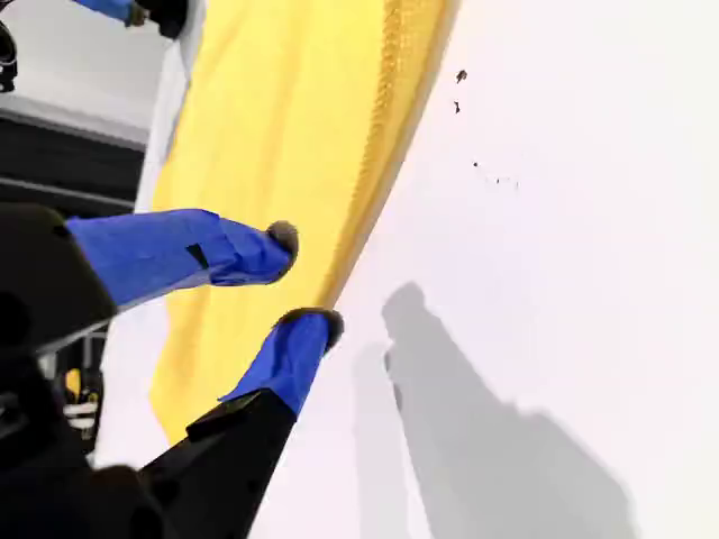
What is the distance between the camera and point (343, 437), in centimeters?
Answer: 17.4 cm
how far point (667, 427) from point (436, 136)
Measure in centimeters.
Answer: 9.3 cm
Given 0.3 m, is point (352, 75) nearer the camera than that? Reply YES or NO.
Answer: YES
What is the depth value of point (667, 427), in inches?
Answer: 3.5 in
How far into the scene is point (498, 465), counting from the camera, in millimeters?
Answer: 119 mm
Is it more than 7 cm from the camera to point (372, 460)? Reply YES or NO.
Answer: YES
